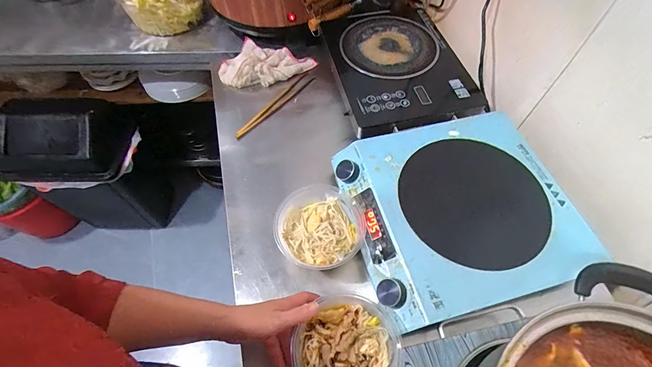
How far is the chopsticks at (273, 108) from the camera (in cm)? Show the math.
Edges: (235, 138), (313, 76)
Actual size ≈ 23.0 cm
Size in the image = √((313 - 235)² + (138 - 76)²) = 100 px
Focal length ≈ 330 px
Distance from the camera = focal length · actual size / size in the image = 330 · 23.0 / 100 = 75.9 cm
